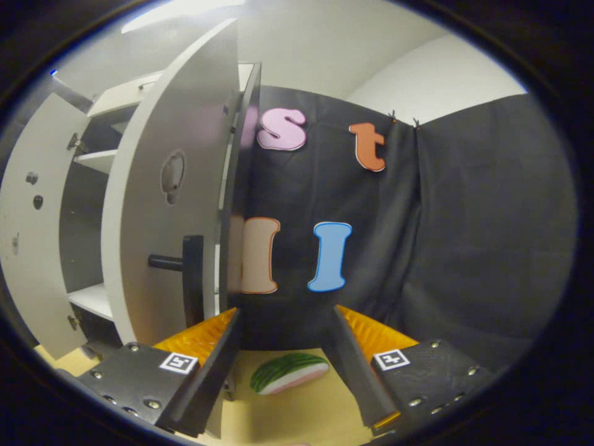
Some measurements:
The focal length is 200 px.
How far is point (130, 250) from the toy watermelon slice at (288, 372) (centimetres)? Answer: Just about 63.8 centimetres.
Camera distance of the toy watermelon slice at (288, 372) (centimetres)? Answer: 45.8 centimetres from the camera.
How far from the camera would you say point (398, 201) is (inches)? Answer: Depth: 32.2 inches.
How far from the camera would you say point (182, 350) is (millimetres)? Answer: Point (182, 350) sits about 70 millimetres away.
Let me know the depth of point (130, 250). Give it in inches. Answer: 3.5 inches, roughly.
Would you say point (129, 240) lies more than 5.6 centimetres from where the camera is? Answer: Yes.
